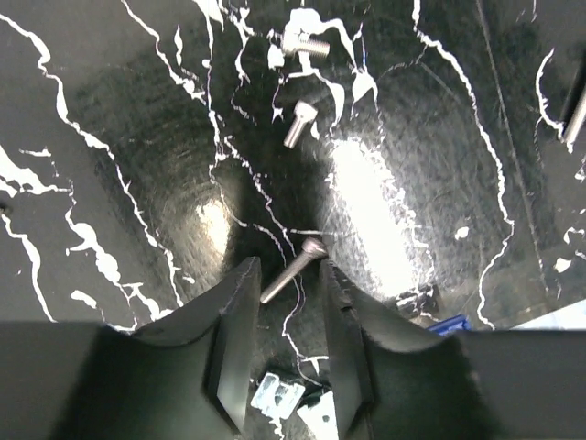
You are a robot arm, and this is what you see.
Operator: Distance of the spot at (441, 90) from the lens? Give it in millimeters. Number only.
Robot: 136
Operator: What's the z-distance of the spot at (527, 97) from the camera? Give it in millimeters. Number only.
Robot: 137
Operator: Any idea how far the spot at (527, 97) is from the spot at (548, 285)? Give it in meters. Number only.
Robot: 0.083
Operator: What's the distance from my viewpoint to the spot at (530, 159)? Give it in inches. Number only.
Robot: 5.6
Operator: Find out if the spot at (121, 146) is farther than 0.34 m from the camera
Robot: Nope
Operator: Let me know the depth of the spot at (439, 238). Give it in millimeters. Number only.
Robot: 151
